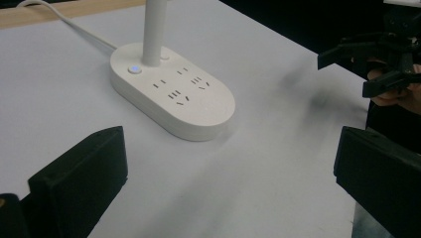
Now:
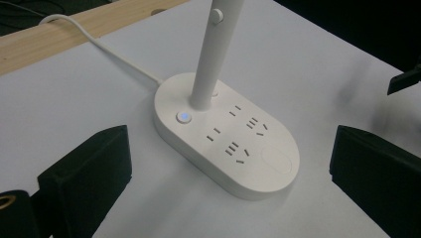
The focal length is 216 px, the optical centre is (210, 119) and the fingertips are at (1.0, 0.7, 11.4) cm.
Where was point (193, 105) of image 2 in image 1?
[144, 62]
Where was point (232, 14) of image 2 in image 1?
out of view
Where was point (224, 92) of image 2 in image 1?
[175, 58]
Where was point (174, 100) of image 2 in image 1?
[127, 58]
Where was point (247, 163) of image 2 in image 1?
[186, 105]
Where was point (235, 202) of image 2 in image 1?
[177, 142]
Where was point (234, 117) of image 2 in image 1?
[180, 75]
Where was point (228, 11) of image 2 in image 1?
out of view
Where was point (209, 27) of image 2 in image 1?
out of view
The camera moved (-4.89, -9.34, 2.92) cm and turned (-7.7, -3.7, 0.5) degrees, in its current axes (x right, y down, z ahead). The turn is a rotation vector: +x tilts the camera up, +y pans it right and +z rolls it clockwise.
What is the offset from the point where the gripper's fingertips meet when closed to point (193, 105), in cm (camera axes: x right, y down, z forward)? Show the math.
Same point in image 1: (144, 62)
Lens distortion: small
With the camera's turn undone = (144, 62) rotated by (7.7, 3.7, -0.5) degrees = (156, 32)
Shift in y = 32 − 105 = -73 px
Pixels from centre = 32 − 119 = -87 px
Depth = (focal length × move down − pixels from centre × move ahead) / shift = (216 × (-9.34) − (-87) × 2.92) / (-73) = (-2017.44 − (-254.04)) / (-73) = -1763.4 / (-73) = 24.2 cm
Right of the camera = (x − centre x) × depth / focal length = (193 − 210) × 24.2 / 216 = -1.9 cm
Down from the camera = (y − centre y) × depth / focal length = (105 − 119) × 24.2 / 216 = -1.6 cm
From the fingertips = (right, down, depth) − fingertips = (-1.9, -1.6, 24.2) − (1.0, 0.7, 11.4) = (-2.9, -2.3, 12.8) cm
Between the fingers? no
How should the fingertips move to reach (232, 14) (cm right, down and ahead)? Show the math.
Same point in image 1: out of view, so can't triangulate
Estimated depth ≈ 15.3 cm
Right of the camera = (x − centre x) × depth / focal length = (232 − 210) × 15.3 / 216 = 1.6 cm
Down from the camera = (y − centre y) × depth / focal length = (14 − 119) × 15.3 / 216 = -7.4 cm
From the fingertips = (right, down, depth) − fingertips = (1.6, -7.4, 15.3) − (1.0, 0.7, 11.4) = (0.6, -8.1, 3.9) cm
Between the fingers? no
